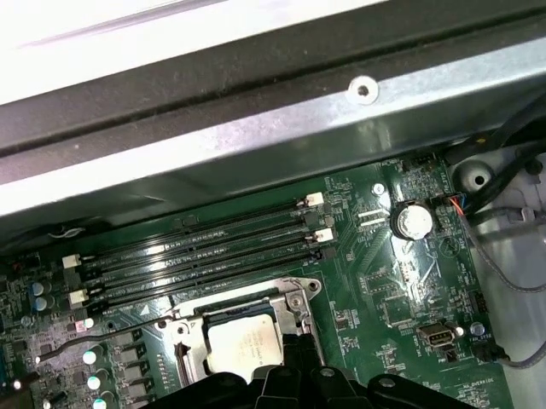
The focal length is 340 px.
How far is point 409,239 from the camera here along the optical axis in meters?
0.198

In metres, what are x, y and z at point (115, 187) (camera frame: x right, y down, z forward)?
(-0.028, -0.004, 0.060)

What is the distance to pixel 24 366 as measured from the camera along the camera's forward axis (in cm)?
20.6

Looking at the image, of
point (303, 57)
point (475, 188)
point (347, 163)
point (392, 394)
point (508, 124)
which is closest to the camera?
point (303, 57)

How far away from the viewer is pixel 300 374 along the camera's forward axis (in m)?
0.113

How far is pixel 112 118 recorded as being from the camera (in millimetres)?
56

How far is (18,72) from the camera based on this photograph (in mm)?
237

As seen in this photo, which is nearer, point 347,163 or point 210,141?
point 210,141

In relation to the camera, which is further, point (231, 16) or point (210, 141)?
point (231, 16)

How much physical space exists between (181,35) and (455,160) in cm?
19.8

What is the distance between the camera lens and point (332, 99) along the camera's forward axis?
0.185 ft

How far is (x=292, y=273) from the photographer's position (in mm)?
203

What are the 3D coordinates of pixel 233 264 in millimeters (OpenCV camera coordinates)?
(-23, 33, 203)

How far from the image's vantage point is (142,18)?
235 millimetres

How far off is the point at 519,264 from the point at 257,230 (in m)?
0.168

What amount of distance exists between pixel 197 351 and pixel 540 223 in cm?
22.6

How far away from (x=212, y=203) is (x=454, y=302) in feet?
0.513

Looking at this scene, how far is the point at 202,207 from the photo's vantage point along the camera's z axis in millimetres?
205

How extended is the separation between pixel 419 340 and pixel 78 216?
204 mm

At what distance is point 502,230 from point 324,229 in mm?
124

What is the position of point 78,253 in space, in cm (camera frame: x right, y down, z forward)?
(-11.9, 2.7, 20.7)

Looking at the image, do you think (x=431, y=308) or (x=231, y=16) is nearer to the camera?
(x=431, y=308)

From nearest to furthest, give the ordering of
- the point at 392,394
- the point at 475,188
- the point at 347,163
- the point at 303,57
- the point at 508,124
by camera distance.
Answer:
1. the point at 303,57
2. the point at 392,394
3. the point at 508,124
4. the point at 347,163
5. the point at 475,188
